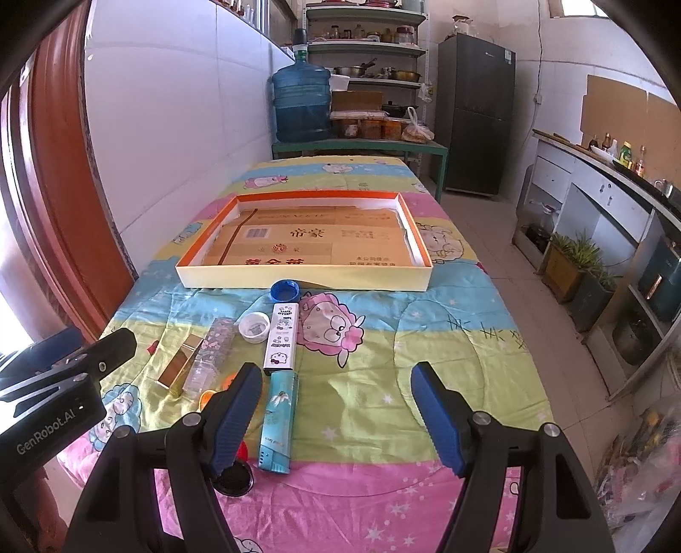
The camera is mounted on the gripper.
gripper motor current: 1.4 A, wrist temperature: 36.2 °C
**What's the camera's distance to the spot at pixel [354, 307]? A rough figure will do.**
10 inches

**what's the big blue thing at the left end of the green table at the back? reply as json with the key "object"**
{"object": "water jug"}

**which is nearer, the spot at pixel [524, 193] or the spot at pixel [327, 253]**
The spot at pixel [327, 253]

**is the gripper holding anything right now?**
no, the jaws are open and there's nothing gripped between them.

**So how far away from us is the dark fridge near [473, 115] in this picture? A rough figure will do.**
59 inches

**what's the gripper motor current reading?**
the gripper motor current is 1.4 A.

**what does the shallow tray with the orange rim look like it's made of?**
it looks like it's made of cardboard.

